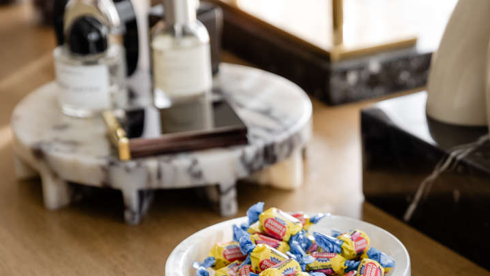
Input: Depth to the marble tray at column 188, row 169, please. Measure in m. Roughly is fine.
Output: approximately 1.1 metres
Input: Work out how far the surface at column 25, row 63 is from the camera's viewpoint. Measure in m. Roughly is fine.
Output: approximately 1.6 metres
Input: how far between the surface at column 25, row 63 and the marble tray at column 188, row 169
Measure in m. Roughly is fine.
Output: approximately 0.5 metres
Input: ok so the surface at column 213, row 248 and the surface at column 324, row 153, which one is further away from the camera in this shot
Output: the surface at column 324, row 153
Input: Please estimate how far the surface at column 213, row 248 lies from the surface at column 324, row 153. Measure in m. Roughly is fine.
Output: approximately 0.4 metres
